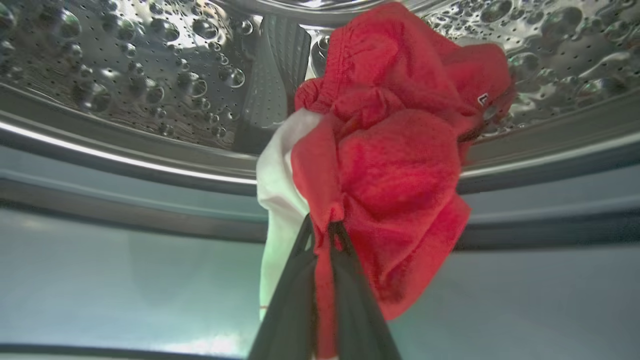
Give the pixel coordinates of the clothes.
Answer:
(394,149)

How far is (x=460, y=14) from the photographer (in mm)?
252
